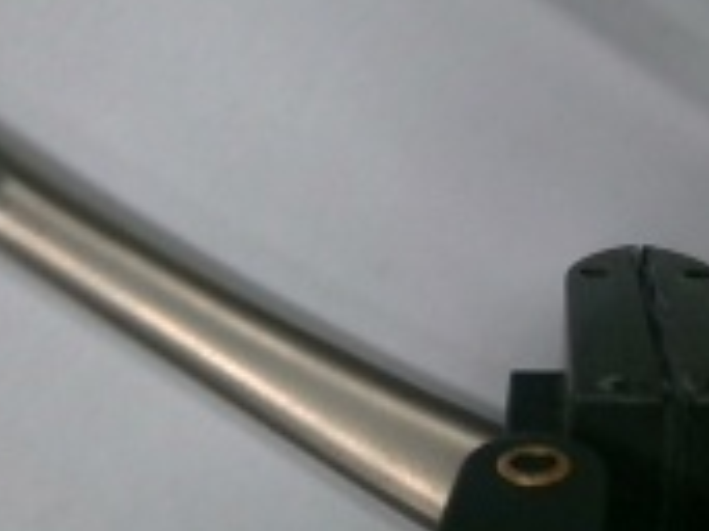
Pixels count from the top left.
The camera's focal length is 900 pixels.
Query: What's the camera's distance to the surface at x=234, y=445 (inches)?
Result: 4.5
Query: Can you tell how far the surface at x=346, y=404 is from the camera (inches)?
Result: 4.4
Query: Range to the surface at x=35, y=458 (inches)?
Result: 4.7
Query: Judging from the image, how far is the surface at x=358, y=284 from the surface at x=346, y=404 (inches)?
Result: 0.6
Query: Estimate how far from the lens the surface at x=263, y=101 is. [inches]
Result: 4.9
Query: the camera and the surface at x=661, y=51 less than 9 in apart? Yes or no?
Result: Yes
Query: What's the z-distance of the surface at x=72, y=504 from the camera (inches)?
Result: 4.6
